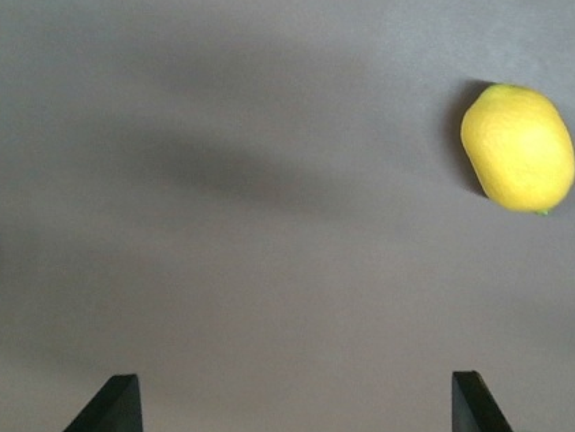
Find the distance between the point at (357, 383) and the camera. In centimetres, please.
around 42 cm
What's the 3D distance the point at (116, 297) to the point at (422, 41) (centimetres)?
around 29 cm
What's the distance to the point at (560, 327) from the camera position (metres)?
around 0.38 m
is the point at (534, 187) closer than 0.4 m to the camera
yes
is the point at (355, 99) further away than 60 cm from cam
no
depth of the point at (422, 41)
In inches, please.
around 13 in
